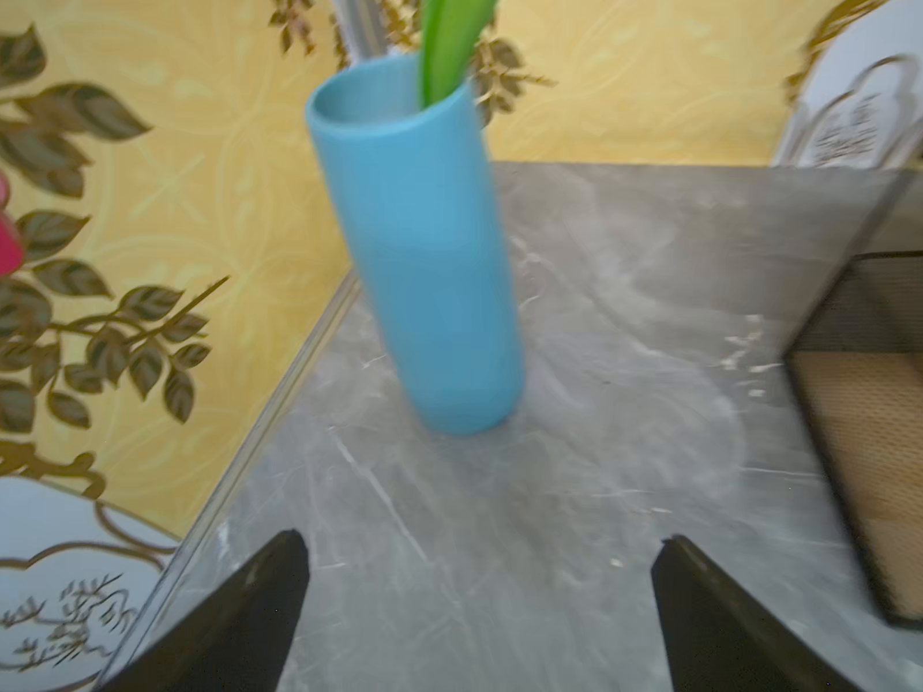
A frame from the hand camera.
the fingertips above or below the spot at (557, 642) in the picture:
Above
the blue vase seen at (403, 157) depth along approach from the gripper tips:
11 centimeters
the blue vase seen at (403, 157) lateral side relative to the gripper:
Left
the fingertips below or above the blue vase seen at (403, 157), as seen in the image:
Below
